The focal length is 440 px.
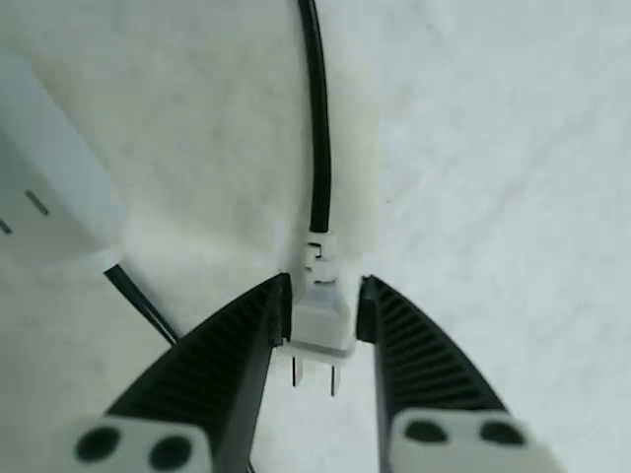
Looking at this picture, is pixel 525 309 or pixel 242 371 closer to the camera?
pixel 242 371

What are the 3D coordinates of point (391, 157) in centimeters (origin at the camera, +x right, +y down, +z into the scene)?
(1.8, -2.2, 12.3)

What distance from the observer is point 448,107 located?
0.386 ft

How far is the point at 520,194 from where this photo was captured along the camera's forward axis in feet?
0.42

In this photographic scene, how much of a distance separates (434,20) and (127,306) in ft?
0.40

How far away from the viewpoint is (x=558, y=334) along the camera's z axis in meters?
0.15

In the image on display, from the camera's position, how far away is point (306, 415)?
0.529ft

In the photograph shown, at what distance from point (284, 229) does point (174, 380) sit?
0.06m

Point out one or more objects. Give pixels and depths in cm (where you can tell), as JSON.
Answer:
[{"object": "socket", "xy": [50, 197]}, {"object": "plug", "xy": [320, 317], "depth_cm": 13.1}]

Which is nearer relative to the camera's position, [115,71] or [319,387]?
[115,71]

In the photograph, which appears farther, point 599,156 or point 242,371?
point 599,156

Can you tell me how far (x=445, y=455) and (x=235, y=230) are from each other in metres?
0.08

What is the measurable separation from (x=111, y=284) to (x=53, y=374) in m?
0.04

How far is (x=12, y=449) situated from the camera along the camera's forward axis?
166 mm

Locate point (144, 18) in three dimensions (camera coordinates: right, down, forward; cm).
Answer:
(-4.4, -5.3, 10.9)

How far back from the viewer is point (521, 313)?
0.470 ft

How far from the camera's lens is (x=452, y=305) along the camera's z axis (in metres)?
0.14

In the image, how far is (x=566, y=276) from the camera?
13.8 centimetres
